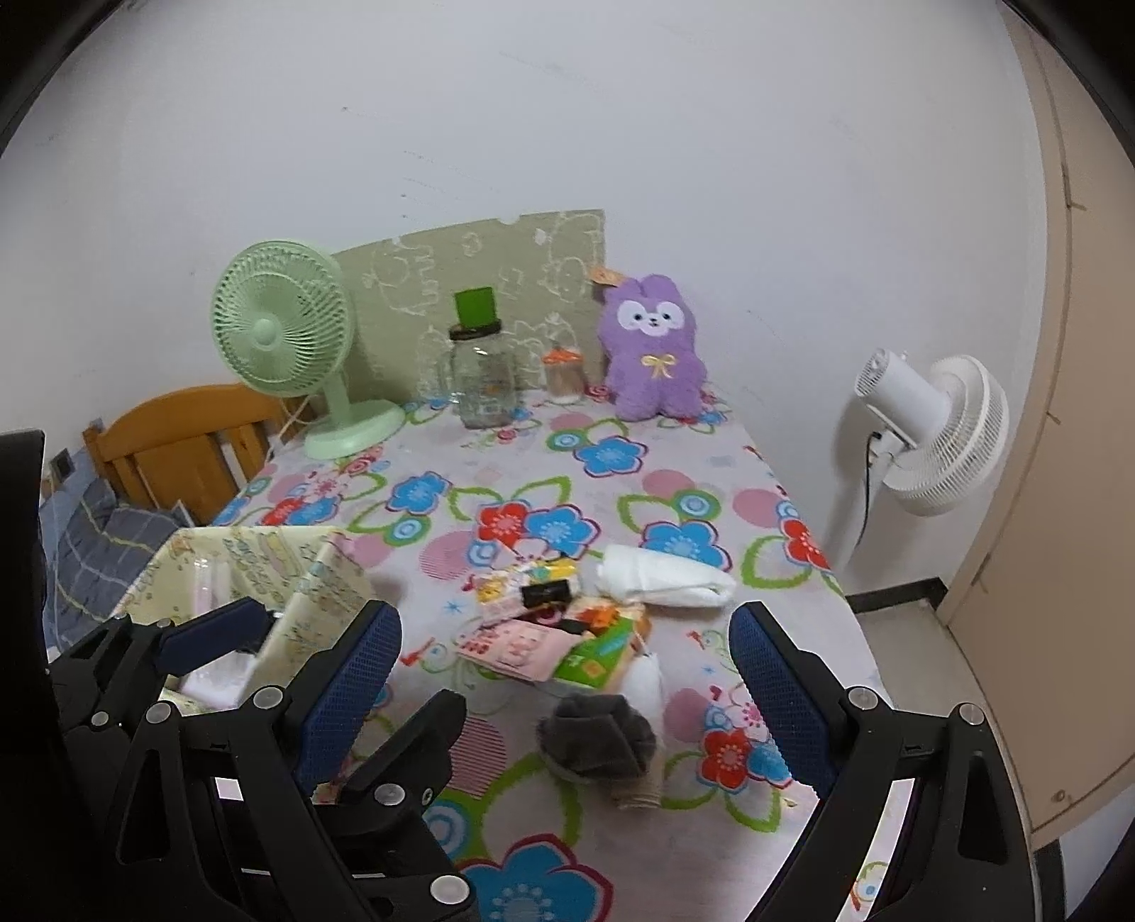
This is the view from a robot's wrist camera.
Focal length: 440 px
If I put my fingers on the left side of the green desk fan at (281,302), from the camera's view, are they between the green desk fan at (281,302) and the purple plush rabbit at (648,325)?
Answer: no
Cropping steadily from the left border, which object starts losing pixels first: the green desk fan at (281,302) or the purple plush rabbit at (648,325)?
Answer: the green desk fan
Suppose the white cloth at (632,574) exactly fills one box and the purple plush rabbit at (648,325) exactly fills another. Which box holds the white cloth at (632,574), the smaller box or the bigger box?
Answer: the smaller box
